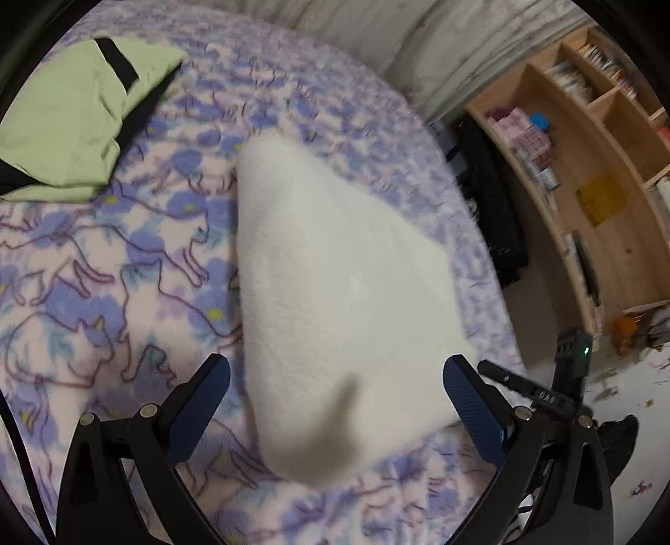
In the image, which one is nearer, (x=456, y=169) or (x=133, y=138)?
(x=133, y=138)

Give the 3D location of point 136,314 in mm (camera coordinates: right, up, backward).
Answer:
(-152, -23, -157)

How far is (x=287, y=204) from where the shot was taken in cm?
19.3

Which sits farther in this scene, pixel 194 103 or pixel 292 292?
pixel 194 103

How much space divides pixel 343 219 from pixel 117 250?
0.208m

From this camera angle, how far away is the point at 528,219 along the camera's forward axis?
91.6cm

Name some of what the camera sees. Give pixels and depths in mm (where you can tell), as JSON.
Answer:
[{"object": "bed", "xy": [105, 273]}, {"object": "white fluffy garment", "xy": [335, 294], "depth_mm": 191}]

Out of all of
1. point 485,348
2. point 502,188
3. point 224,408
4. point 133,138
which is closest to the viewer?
point 224,408

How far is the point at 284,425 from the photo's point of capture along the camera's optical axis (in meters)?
0.150

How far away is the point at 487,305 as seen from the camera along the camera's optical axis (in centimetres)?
53.8

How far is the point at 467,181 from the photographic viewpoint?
3.322ft

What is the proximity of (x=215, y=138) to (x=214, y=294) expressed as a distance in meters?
0.206

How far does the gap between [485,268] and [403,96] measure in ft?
3.134

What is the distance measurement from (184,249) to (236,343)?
9.6cm

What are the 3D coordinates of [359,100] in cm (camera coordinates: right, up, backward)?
(7.2, 50.5, -57.8)

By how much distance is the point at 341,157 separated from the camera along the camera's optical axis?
0.405 meters

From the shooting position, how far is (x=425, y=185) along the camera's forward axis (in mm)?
584

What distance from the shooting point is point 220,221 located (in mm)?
235
